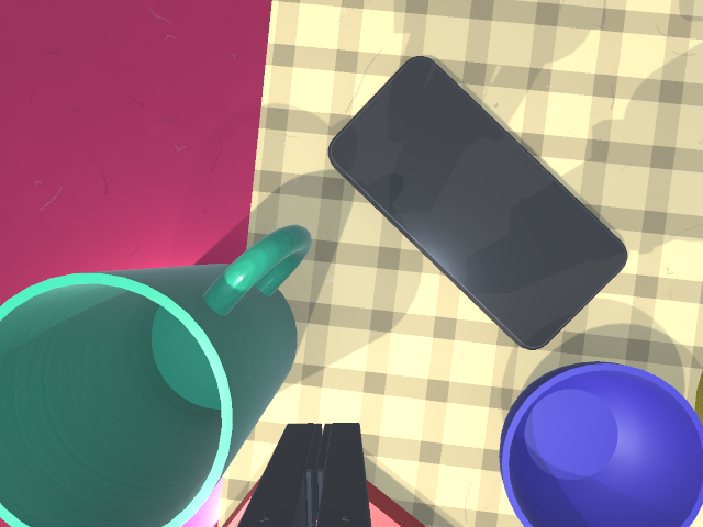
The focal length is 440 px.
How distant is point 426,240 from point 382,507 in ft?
0.444

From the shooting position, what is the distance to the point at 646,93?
0.224 meters

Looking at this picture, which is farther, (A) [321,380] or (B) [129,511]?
(A) [321,380]

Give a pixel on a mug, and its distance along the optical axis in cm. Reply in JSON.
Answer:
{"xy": [140, 385], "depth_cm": 21.1}

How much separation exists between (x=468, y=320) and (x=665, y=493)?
11.8cm

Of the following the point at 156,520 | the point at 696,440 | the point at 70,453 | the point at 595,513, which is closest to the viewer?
the point at 156,520

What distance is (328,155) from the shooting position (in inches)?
8.79

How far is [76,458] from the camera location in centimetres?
15.5

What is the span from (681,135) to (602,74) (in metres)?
0.051

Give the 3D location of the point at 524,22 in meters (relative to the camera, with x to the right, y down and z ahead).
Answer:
(0.089, -0.124, 0.225)

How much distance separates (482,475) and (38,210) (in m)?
0.277

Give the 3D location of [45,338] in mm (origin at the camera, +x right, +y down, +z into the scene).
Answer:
(-105, 26, 151)

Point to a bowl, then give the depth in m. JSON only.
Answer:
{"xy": [602, 450], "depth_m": 0.225}

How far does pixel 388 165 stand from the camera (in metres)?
0.221

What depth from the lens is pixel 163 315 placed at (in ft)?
0.760

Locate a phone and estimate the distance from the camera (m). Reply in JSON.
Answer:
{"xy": [477, 203], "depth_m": 0.220}

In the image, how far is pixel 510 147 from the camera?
0.717ft

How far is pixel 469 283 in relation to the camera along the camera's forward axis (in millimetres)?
221

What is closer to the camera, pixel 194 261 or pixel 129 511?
pixel 129 511

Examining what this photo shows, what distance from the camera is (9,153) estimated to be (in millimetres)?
237
